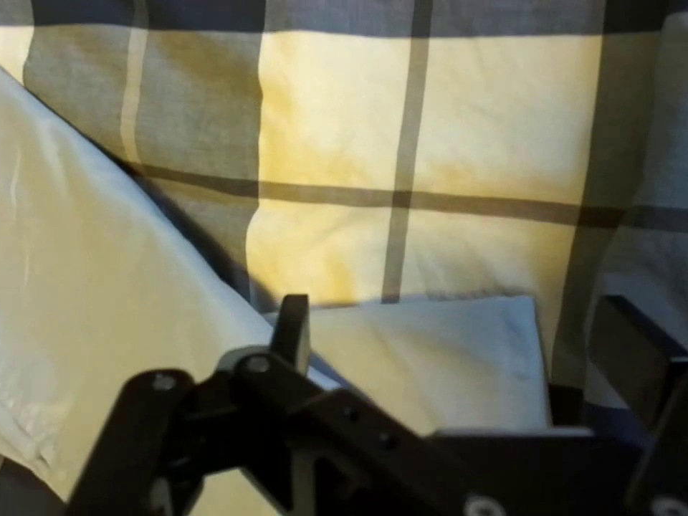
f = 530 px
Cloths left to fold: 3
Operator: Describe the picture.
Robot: A black gripper is in front of two pale pieces of cloth lying against a plaid fabric with pale, grey and dark bands.
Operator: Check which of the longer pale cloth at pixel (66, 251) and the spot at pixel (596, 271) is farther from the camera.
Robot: The longer pale cloth at pixel (66, 251).
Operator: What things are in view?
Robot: A plaid fabric, a large pale cloth, a smaller pale cloth and a black gripper.
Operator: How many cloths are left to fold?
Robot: There are 3 cloths left to fold.
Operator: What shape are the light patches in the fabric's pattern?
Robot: Roughly rectangular
